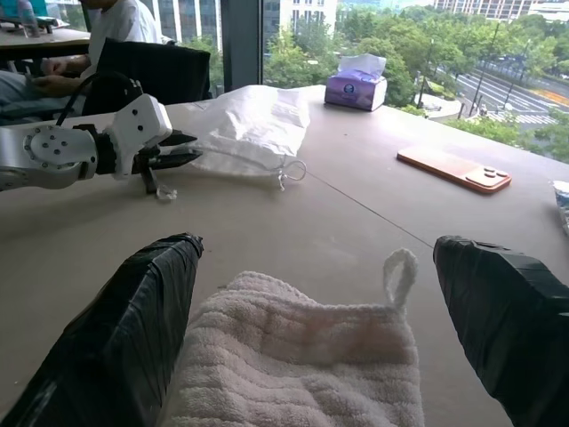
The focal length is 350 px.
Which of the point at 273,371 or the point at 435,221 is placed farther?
the point at 435,221

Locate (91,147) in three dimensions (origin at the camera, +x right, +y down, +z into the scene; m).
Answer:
(-0.191, -0.073, 0.358)

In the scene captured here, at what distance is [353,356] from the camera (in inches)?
7.94

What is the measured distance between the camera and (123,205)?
1.317 ft

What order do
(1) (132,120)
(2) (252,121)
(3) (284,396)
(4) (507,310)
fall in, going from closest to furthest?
1. (4) (507,310)
2. (3) (284,396)
3. (1) (132,120)
4. (2) (252,121)

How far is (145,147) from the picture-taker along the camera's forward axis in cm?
38.5

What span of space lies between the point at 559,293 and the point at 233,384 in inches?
5.86

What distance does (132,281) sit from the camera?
0.068m

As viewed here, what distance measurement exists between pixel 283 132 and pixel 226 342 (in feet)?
1.250

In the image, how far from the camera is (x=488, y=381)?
75 mm

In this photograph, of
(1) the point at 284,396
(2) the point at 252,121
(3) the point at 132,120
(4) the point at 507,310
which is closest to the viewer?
(4) the point at 507,310

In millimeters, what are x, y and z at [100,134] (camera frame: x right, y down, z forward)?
(-190, -91, 377)

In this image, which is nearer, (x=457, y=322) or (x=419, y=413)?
(x=457, y=322)

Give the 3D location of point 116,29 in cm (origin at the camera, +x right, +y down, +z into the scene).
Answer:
(-57.7, -67.7, 124.0)

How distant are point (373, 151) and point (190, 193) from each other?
292 mm

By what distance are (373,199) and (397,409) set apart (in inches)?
10.85

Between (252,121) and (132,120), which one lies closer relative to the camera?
(132,120)

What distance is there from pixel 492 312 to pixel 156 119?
36.1 cm

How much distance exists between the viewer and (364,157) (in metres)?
0.521

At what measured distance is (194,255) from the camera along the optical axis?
10.1cm

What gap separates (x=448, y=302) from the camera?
0.093 metres

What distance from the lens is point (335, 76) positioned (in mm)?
752

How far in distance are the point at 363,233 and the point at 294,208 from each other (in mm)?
84
